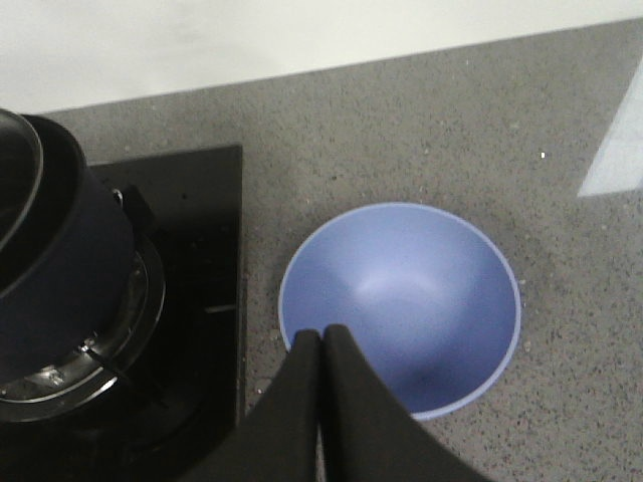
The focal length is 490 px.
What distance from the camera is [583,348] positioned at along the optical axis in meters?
0.35

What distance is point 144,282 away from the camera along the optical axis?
0.41 metres

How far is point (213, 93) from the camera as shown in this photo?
0.57 m

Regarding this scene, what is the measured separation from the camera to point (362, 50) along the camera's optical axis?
0.57 metres

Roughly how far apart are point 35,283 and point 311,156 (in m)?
0.28

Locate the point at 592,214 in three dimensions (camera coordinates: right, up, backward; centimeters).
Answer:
(22.3, 1.4, -41.5)

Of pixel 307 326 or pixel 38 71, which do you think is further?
pixel 38 71

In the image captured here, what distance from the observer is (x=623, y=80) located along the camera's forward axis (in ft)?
1.65

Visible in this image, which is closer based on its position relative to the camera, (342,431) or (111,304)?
(342,431)

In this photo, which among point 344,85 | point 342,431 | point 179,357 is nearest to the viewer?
point 342,431

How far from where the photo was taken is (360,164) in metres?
0.48

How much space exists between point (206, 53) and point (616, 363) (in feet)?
1.57

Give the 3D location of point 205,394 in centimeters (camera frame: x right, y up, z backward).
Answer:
(-8.8, -12.0, -36.2)

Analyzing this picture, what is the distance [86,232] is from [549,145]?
398 millimetres

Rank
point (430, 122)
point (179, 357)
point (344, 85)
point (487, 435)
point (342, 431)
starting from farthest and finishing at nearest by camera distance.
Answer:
point (344, 85) → point (430, 122) → point (179, 357) → point (487, 435) → point (342, 431)

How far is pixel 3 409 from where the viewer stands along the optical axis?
366mm

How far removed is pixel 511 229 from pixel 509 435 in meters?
0.17

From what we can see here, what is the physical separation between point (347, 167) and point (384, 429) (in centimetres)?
41.6

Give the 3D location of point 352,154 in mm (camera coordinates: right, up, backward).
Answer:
(26, 76, -487)

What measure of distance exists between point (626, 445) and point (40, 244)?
0.37 meters

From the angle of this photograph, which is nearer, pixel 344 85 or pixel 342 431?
pixel 342 431

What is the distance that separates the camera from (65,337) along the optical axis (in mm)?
306

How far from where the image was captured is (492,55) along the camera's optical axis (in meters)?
0.55
